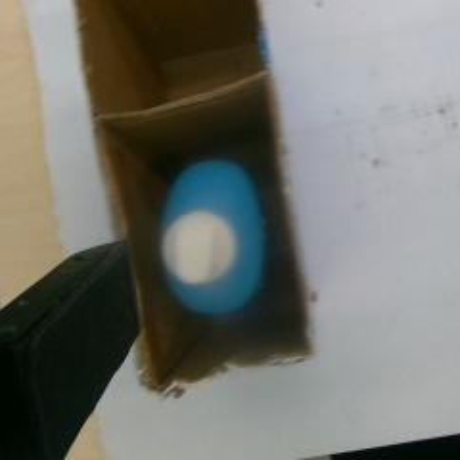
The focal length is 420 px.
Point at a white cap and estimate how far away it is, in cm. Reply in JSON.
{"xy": [198, 236], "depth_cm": 18.7}
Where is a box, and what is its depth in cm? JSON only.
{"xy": [179, 77], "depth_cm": 37.9}
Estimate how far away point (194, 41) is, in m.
0.356
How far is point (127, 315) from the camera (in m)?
0.093
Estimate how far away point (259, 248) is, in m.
0.222
